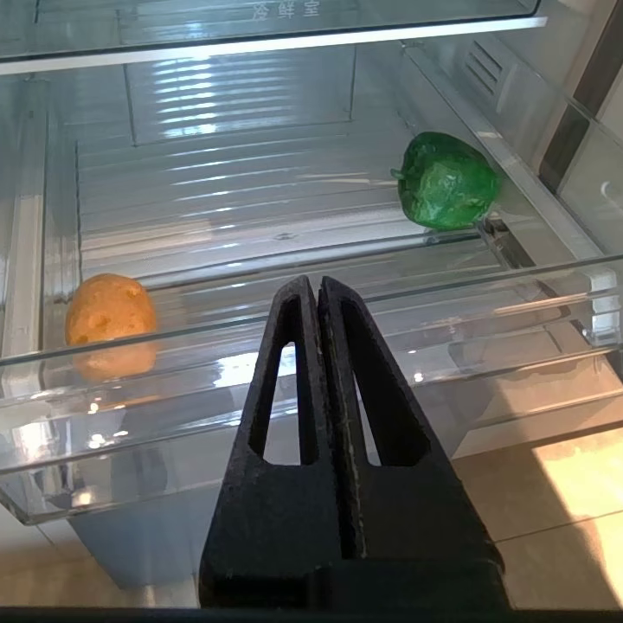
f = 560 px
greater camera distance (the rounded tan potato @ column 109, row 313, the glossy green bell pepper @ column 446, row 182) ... the glossy green bell pepper
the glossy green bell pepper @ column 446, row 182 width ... 3.4 inches
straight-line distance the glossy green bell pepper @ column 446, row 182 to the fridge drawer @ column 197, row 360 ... 11.6 inches
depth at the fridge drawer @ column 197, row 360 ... 10.4 inches
